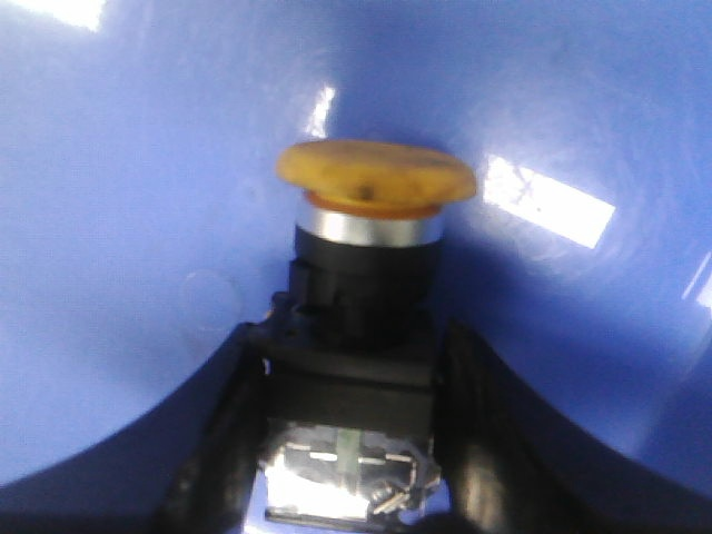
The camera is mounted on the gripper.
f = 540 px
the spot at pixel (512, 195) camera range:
12.8 cm
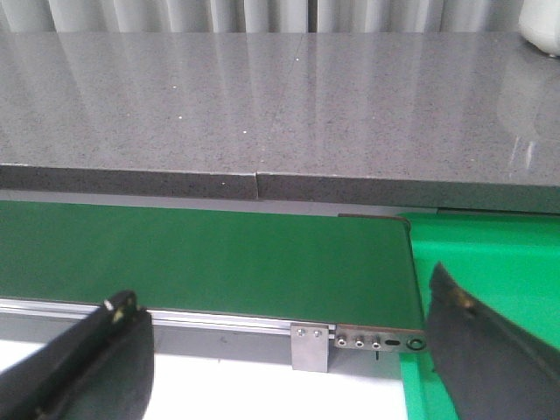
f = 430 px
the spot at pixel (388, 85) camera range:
74.0 cm
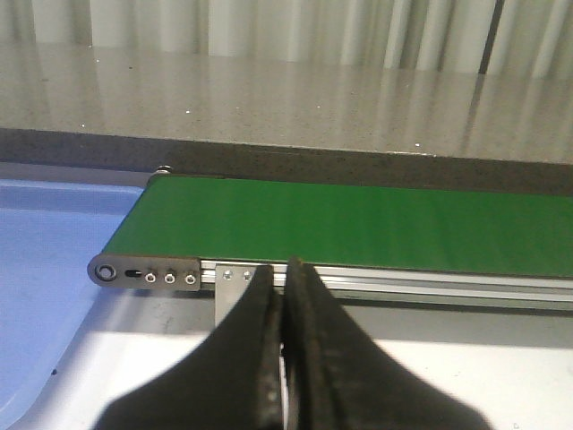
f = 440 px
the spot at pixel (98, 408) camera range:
28.8 cm
